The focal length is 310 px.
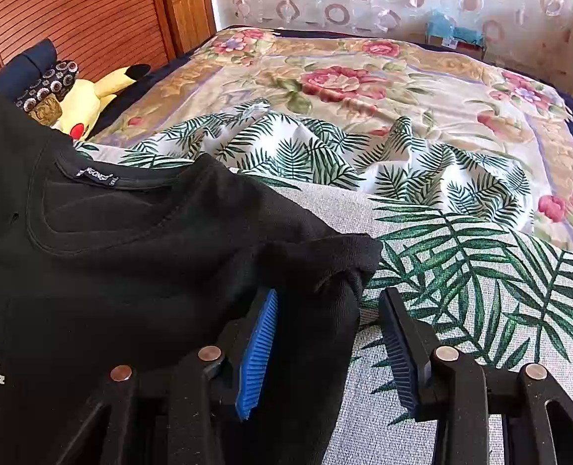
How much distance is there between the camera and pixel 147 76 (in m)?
0.876

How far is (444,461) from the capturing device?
40 millimetres

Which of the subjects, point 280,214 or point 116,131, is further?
point 116,131

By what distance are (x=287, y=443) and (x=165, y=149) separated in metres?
0.656

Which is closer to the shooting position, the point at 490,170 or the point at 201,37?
the point at 490,170

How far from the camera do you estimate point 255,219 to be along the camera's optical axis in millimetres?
140

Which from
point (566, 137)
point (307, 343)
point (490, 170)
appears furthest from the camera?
point (566, 137)

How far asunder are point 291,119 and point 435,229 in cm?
48.0

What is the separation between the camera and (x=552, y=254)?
4.62 inches

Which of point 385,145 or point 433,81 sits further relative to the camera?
point 433,81

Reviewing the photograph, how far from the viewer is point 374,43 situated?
919mm

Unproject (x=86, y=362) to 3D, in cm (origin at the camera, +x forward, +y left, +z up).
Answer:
(11.5, 9.7, -6.1)

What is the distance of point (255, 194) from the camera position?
0.150 m

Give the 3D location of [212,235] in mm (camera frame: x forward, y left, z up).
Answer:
(139, 34, -1)

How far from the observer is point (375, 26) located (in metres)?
1.380

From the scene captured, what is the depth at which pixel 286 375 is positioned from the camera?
4.00 inches

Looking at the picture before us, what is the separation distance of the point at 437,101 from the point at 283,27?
1.366m

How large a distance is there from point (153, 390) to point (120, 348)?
6.8 centimetres

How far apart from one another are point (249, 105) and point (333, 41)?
521 millimetres

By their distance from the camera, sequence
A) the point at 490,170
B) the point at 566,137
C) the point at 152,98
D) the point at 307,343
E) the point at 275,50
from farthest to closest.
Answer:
the point at 275,50, the point at 152,98, the point at 566,137, the point at 490,170, the point at 307,343

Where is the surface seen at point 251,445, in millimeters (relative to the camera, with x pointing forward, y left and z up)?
(88, 14, -73)

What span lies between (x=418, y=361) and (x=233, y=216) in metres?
0.103

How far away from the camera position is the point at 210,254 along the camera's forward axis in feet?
0.435
